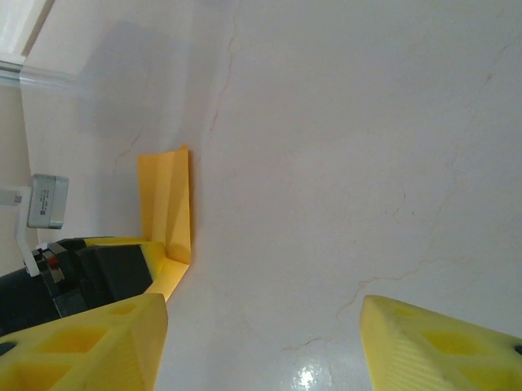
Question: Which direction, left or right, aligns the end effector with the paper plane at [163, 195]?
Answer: left

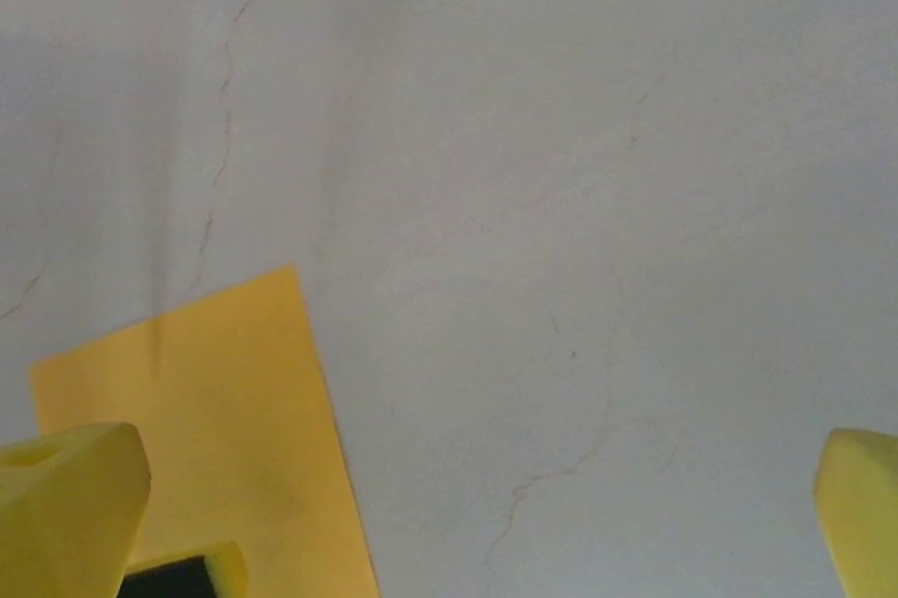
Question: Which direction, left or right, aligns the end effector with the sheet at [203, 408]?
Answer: left

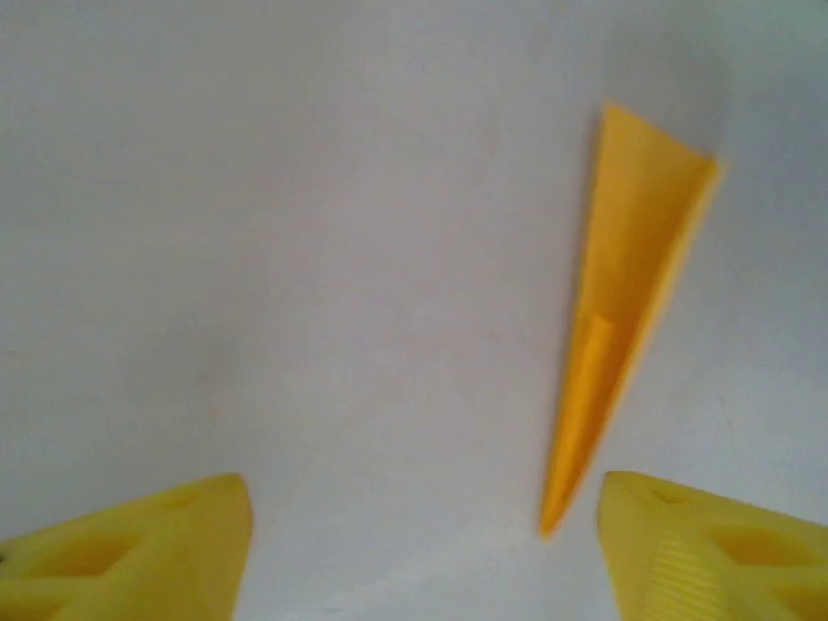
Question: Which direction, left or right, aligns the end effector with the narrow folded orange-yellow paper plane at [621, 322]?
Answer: right

